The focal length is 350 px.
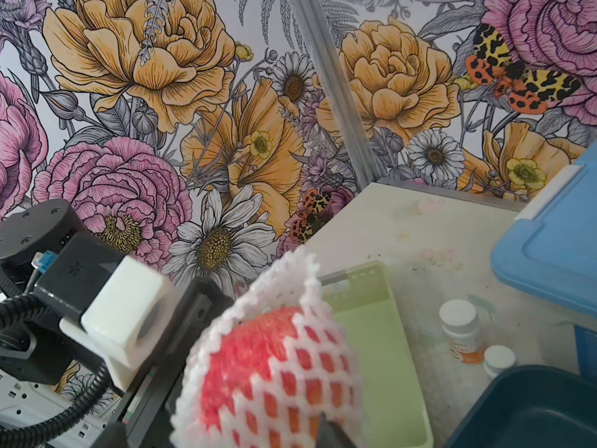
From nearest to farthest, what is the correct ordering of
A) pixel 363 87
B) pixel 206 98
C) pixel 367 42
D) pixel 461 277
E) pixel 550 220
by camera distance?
pixel 550 220 < pixel 461 277 < pixel 206 98 < pixel 367 42 < pixel 363 87

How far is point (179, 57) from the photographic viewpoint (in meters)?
0.661

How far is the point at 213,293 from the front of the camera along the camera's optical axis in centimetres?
21.5

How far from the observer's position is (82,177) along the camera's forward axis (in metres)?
0.599

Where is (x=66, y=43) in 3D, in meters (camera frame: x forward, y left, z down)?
(0.544, 0.404, -0.296)

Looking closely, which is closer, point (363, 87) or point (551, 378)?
point (551, 378)

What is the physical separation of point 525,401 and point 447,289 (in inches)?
7.73

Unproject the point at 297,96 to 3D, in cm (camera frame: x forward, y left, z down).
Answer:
(83.5, 1.2, -27.5)

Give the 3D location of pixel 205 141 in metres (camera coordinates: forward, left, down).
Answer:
(0.730, 0.204, -0.165)

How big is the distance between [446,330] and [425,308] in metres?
0.111

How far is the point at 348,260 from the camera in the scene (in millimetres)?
777

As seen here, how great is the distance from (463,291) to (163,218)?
0.566 metres

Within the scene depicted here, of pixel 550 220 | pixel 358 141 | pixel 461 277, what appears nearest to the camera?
pixel 550 220

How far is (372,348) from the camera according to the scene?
60.0 centimetres

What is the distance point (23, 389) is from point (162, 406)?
372 millimetres

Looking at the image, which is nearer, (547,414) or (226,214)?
(547,414)

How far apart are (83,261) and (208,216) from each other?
658 mm

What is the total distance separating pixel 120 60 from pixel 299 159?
450mm

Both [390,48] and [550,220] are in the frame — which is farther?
[390,48]

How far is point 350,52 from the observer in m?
0.806

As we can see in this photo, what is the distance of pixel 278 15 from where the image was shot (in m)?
0.764

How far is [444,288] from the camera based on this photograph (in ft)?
2.100

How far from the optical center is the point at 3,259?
0.168m
